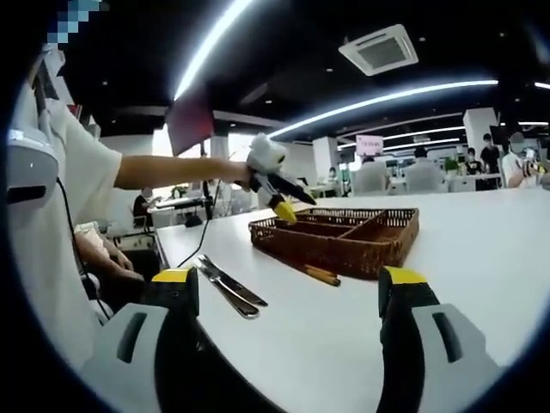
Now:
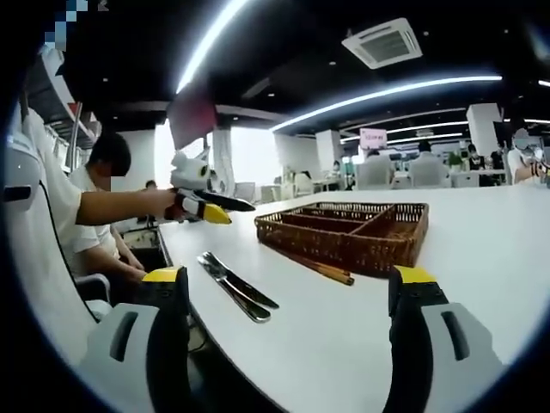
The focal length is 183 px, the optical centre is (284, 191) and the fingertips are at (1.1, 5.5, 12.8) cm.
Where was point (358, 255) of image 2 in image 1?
[345, 257]
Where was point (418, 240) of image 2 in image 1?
[404, 243]
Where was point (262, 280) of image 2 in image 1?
[254, 281]
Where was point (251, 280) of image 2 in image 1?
[243, 281]
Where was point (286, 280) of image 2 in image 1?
[276, 281]
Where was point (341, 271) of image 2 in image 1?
[329, 273]
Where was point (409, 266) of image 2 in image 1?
[399, 267]
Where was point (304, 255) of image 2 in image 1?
[294, 258]
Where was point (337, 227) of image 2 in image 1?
[327, 232]
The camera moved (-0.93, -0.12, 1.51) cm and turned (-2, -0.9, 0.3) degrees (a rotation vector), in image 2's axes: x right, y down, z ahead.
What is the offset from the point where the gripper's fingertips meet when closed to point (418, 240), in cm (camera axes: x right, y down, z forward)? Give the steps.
Same point in image 1: (404, 243)
Lens distortion: too large to triangulate
Depth by eye ≈ 20.1 cm
Right of the camera ≈ 18.9 cm
Down from the camera ≈ 7.0 cm
Offset = (right, down, depth) − fingertips = (18.9, 7.0, 20.1) − (1.1, 5.5, 12.8) = (17.8, 1.5, 7.3) cm
Is that point where the fingertips would close? no
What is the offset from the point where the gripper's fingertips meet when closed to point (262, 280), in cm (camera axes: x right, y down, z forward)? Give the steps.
Same point in image 1: (254, 281)
Lens distortion: small
Without the rotation = (254, 281) rotated by (2, 0.9, -0.3) degrees = (258, 273)
Parallax in y = 273 − 280 = -7 px, too small to triangulate
Depth by eye ≈ 23.6 cm
Right of the camera ≈ -3.1 cm
Down from the camera ≈ 12.7 cm
Offset = (right, down, depth) − fingertips = (-3.1, 12.7, 23.6) − (1.1, 5.5, 12.8) = (-4.2, 7.2, 10.8) cm
Is that point where the fingertips would close? no
